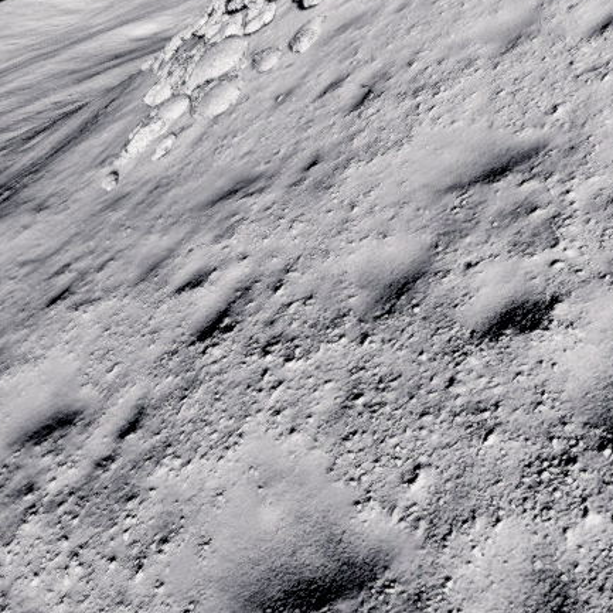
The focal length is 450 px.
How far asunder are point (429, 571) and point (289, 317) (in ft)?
8.93

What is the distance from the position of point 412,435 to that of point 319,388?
1000 mm

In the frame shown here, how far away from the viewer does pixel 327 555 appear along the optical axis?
3.05m

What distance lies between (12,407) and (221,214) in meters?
3.87

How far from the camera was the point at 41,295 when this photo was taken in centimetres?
847

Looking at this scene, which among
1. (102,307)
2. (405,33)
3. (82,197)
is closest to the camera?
(102,307)

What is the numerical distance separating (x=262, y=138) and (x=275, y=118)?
503mm

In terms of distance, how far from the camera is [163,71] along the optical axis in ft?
45.0

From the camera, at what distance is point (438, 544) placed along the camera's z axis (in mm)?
2750

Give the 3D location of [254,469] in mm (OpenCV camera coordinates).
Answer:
(-425, 1369, 3807)

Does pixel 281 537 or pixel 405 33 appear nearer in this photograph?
pixel 281 537

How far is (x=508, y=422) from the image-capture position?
2996 mm

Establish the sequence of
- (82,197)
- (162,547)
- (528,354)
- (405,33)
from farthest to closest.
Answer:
(82,197) > (405,33) > (162,547) > (528,354)

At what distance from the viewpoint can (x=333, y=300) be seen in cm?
460

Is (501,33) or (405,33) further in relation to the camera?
(405,33)

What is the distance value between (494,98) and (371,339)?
3531 mm

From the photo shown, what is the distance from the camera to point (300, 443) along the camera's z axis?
12.3 ft

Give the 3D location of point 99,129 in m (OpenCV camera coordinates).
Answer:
(-6.64, -5.73, 15.46)

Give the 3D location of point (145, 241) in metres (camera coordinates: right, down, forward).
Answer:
(-2.64, -1.07, 7.76)

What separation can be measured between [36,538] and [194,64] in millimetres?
10794

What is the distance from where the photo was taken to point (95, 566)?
398 centimetres

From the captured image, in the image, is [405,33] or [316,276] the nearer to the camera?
[316,276]

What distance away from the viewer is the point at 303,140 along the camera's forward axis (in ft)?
23.7
